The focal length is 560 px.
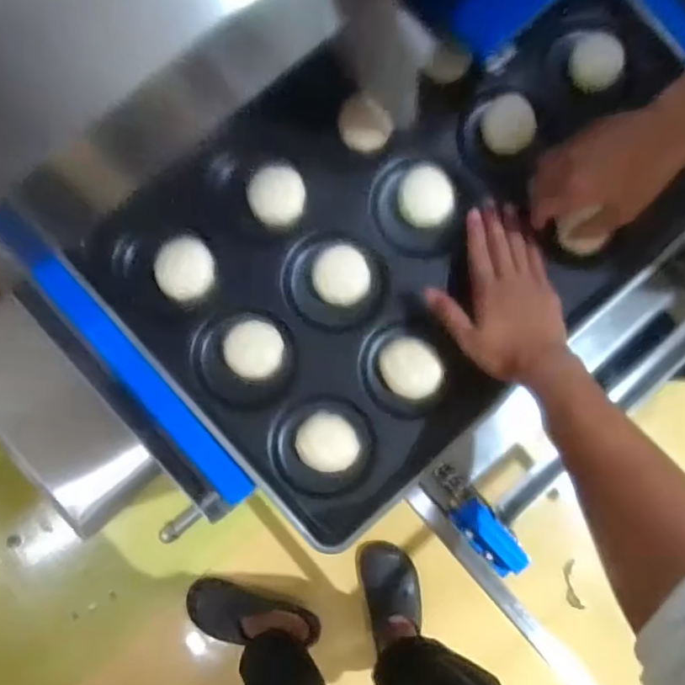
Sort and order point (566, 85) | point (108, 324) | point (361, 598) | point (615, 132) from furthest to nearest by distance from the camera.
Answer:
point (361, 598)
point (566, 85)
point (108, 324)
point (615, 132)

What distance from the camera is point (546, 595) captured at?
0.827 meters

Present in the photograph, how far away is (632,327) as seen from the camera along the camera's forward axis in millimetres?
620

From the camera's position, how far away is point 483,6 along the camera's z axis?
56.7 centimetres

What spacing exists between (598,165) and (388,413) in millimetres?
297

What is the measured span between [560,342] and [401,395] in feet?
0.535

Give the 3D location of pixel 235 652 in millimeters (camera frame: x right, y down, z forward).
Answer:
(-236, 685, 1210)

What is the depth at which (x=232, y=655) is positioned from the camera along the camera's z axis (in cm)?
120.8

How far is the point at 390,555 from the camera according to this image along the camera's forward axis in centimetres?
114.4

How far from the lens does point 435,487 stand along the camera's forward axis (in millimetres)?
581

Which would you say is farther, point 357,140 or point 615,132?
point 357,140

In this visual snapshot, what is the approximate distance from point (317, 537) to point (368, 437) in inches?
4.21

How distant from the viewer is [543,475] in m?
0.549

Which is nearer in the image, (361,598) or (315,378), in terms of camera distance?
(315,378)

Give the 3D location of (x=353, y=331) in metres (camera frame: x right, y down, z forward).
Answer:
(0.012, -0.009, 0.570)

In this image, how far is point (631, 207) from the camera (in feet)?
1.650

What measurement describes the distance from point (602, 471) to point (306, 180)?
0.399 meters

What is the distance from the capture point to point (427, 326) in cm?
56.3

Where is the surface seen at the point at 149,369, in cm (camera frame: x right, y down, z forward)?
(-17.8, 2.7, 53.8)

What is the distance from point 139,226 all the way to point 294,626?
0.945 meters

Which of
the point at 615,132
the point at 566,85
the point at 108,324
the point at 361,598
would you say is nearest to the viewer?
the point at 615,132

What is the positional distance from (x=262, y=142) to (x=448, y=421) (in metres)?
0.340

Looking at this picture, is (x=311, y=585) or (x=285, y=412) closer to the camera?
(x=285, y=412)
